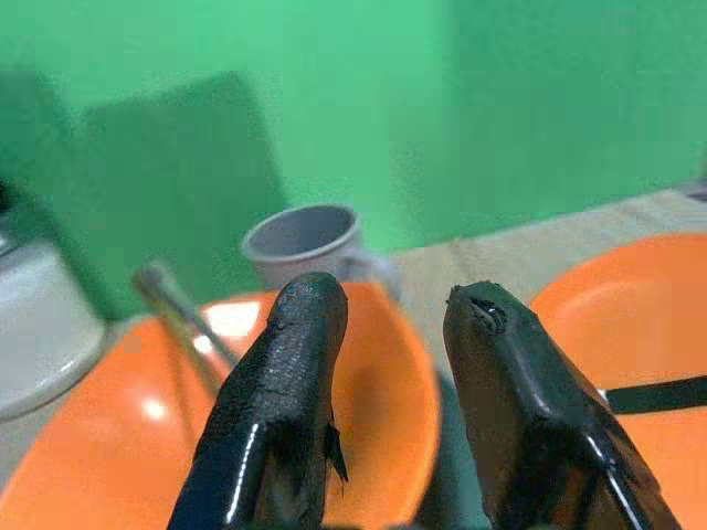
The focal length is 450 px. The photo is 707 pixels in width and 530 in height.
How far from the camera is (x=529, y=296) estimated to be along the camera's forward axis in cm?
33.9

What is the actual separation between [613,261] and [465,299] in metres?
0.297

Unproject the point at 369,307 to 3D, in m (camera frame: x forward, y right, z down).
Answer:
(0.254, 0.007, 0.025)

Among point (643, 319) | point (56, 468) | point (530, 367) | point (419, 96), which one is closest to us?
point (530, 367)

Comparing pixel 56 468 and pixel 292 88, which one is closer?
pixel 56 468

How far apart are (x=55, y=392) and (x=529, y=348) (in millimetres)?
390

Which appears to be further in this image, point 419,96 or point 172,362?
point 419,96

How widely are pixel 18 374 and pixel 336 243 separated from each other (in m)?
0.257

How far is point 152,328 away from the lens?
0.911 feet

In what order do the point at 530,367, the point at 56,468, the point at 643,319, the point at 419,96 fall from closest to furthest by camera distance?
the point at 530,367, the point at 56,468, the point at 643,319, the point at 419,96

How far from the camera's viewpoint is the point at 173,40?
12.74 inches

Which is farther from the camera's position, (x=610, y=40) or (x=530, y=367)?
(x=610, y=40)

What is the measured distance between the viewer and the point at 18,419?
33.4 cm

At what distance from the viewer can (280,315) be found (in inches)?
2.99

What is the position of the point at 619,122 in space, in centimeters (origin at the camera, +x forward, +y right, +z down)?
(39.5, 23.1, -12.5)

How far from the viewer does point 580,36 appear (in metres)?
0.357

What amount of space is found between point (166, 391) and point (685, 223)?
42.5cm

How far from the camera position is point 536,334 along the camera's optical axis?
7.1 cm

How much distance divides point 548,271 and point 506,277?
0.034m

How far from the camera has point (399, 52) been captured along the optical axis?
0.345 metres

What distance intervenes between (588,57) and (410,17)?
6.04 inches

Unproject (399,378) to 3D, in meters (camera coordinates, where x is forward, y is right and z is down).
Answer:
(0.209, 0.019, 0.053)

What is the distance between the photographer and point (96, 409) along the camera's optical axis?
0.804 ft
